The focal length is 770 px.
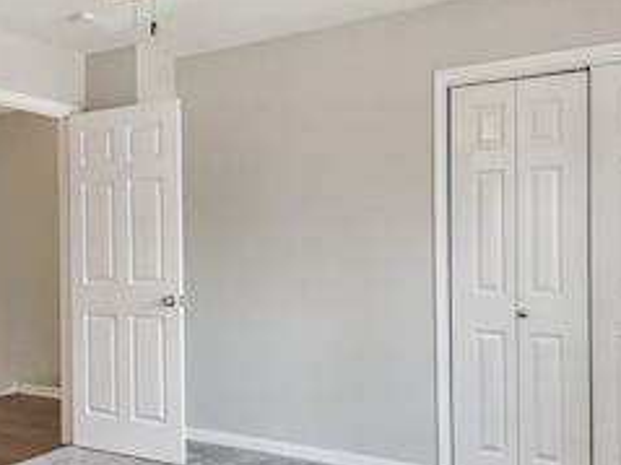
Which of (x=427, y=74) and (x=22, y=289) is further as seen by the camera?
(x=22, y=289)

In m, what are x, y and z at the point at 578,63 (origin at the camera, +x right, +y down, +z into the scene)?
(1.15, -0.74, 3.69)

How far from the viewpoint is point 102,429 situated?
4242mm

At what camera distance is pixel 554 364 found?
12.3 ft

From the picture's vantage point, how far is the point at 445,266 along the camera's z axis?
3941 millimetres

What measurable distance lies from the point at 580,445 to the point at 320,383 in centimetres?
127

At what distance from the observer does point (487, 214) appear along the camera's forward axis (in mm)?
3878

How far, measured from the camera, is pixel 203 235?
457 centimetres

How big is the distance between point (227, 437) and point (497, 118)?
2.30 m

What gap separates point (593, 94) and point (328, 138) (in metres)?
1.27

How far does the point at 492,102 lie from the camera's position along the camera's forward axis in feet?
12.7

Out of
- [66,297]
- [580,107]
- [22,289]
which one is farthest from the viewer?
[22,289]

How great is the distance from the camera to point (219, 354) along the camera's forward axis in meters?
4.52

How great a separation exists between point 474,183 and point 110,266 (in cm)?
198

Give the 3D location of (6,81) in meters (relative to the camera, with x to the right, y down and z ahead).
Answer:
(-1.64, -0.81, 3.93)

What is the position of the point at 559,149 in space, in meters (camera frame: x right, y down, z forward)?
(1.08, -0.37, 3.72)

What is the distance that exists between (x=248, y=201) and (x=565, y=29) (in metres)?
1.80

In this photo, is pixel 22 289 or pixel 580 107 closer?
pixel 580 107

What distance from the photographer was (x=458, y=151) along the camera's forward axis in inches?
155

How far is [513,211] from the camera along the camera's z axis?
382 cm

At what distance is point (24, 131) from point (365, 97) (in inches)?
122

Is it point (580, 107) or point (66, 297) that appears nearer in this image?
point (580, 107)

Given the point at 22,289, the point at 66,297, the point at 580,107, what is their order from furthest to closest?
the point at 22,289, the point at 66,297, the point at 580,107
